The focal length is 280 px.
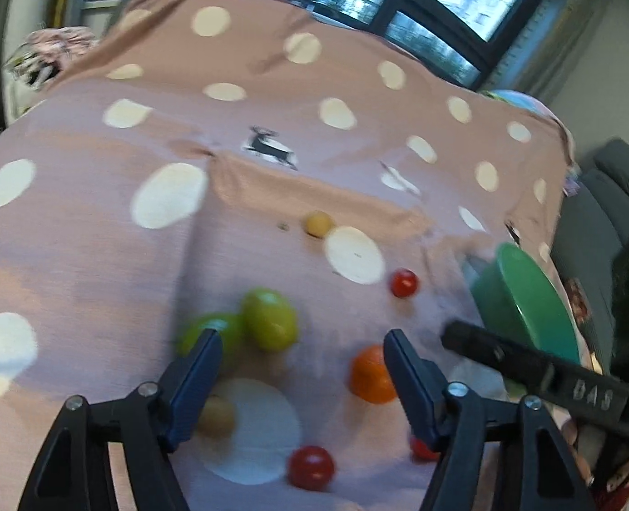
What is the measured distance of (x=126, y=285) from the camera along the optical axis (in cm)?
14.5

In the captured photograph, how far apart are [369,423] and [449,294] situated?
0.16 metres

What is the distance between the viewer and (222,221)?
22.7 centimetres

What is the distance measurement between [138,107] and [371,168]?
1.123ft

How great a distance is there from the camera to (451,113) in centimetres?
54.0

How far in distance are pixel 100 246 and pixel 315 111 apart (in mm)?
391

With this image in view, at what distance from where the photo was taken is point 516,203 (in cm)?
55.1

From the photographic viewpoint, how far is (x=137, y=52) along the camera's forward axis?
0.33 metres

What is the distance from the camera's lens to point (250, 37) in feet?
1.27

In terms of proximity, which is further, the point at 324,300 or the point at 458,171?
the point at 458,171

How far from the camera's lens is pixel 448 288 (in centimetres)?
27.3

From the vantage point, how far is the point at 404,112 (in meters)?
0.51

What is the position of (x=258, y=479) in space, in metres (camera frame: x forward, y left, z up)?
(0.116, 0.031, -0.125)

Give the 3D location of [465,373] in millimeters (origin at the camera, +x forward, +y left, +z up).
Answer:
(212, -139, -107)

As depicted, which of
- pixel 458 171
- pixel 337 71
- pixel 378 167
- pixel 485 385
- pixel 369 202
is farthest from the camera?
pixel 458 171

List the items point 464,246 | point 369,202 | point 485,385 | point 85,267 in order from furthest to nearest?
point 464,246 > point 369,202 > point 485,385 > point 85,267

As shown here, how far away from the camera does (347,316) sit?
0.734 feet

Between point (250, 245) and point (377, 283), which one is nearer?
point (250, 245)

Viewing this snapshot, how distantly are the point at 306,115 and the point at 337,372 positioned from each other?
15.31 inches

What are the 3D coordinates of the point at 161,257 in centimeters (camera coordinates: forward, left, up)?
(15.8, 9.6, -0.1)

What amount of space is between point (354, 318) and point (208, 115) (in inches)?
12.65

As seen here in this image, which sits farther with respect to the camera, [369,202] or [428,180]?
[428,180]

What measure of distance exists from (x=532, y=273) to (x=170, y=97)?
59.0cm
